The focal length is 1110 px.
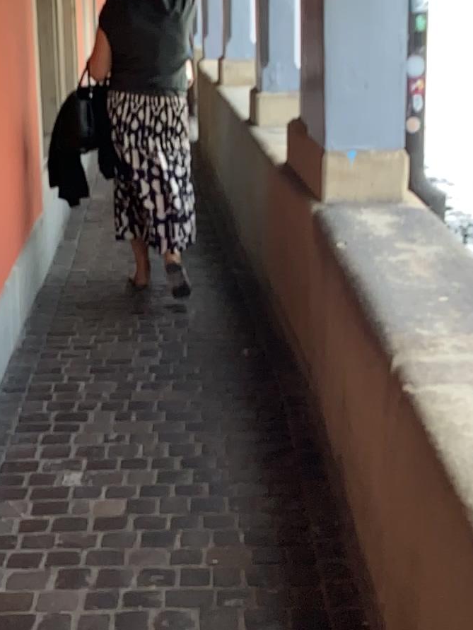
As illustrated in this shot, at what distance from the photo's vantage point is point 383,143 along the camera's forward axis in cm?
385

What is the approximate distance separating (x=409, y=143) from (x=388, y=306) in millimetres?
1487

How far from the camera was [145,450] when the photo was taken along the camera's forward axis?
3.51 meters

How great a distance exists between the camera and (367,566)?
97.8 inches

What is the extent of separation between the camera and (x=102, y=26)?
4.81 metres

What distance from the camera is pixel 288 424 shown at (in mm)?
3699

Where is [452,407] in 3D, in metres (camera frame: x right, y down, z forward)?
(0.41, 0.18, 2.12)

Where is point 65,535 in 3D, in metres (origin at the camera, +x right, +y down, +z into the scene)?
(-0.45, 0.58, 2.98)

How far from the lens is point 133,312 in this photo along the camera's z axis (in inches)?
191

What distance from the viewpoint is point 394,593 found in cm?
222

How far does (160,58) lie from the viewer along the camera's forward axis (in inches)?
192

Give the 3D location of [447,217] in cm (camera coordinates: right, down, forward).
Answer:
(69, -32, 358)

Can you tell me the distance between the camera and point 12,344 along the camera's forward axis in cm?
435
